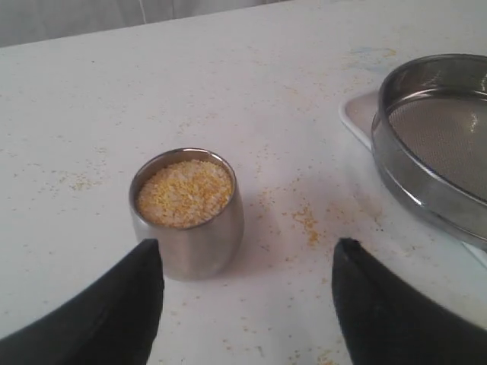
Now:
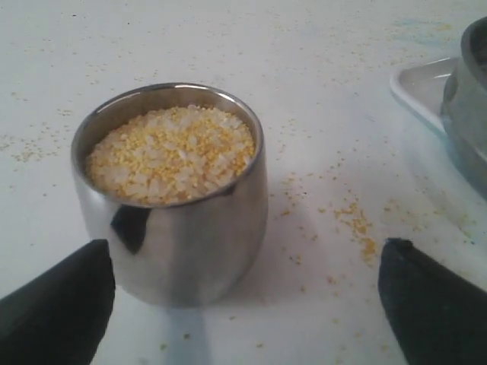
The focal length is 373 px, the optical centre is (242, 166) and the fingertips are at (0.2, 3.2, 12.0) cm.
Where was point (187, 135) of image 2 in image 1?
[193, 184]
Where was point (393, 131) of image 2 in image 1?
[339, 150]
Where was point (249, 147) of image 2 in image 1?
[228, 188]
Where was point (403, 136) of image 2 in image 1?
[345, 153]
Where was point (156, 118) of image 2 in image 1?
[173, 171]
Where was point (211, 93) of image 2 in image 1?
[205, 153]
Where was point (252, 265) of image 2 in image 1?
[236, 252]
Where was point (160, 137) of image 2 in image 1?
[177, 186]
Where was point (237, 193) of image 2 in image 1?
[223, 218]
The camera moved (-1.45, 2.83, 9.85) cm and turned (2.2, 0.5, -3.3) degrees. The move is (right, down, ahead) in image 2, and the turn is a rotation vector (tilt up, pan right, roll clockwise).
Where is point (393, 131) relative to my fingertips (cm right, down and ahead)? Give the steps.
In image 1: (339, 150)
Lens distortion: small
Without the rotation = (339, 150) rotated by (-2.2, -0.5, 3.3) degrees = (336, 170)
Shift in x = 336 − 393 = -57 px
Pixels from centre = 336 − 242 = 94 px
Depth = (focal length × move right − pixels from centre × move ahead) / shift = (373 × (-1.45) − 94 × 9.85) / (-57) = (-540.85 − 925.9) / (-57) = -1466.75 / (-57) = 25.7 cm
Right of the camera = (x − centre x) × depth / focal length = (393 − 242) × 25.7 / 373 = 10.4 cm
Down from the camera = (y − centre y) × depth / focal length = (131 − 166) × 25.7 / 373 = -2.4 cm
Offset = (right, down, depth) − fingertips = (10.4, -2.4, 25.7) − (0.2, 3.2, 12.0) = (10.2, -5.6, 13.7) cm
Would closing now pinch that exact spot? no
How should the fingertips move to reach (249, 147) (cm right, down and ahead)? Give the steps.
In image 1: (228, 188)
Lens distortion: small
Without the rotation = (228, 188) rotated by (-2.2, -0.5, 3.3) degrees = (223, 201)
Shift in y = 201 − 147 = 54 px
Pixels from centre = 201 − 166 = 35 px
Depth = (focal length × move down − pixels from centre × move ahead) / shift = (373 × 2.83 − 35 × 9.85) / 54 = (1055.59 − 344.75) / 54 = 710.84 / 54 = 13.2 cm
Right of the camera = (x − centre x) × depth / focal length = (249 − 242) × 13.2 / 373 = 0.2 cm
Down from the camera = (y − centre y) × depth / focal length = (147 − 166) × 13.2 / 373 = -0.7 cm
Offset = (right, down, depth) − fingertips = (0.2, -0.7, 13.2) − (0.2, 3.2, 12.0) = (0.0, -3.9, 1.2) cm
Would closing now pinch that exact spot? no
